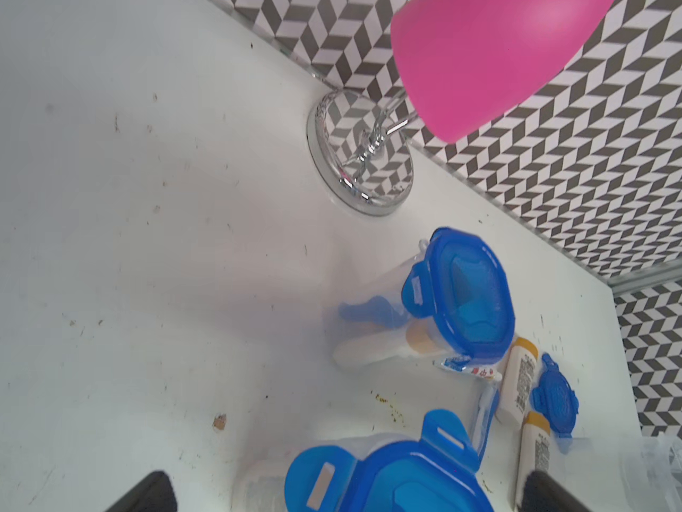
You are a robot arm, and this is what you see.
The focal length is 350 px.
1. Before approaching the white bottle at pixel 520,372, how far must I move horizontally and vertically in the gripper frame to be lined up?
Right 9.5 inches and down 8.6 inches.
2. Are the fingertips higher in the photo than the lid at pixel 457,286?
No.
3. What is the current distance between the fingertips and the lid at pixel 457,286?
6.8 inches.
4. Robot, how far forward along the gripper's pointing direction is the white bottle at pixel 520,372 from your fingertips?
11.8 inches.
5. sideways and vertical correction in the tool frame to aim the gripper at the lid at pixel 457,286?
Right 3.3 inches and down 0.9 inches.
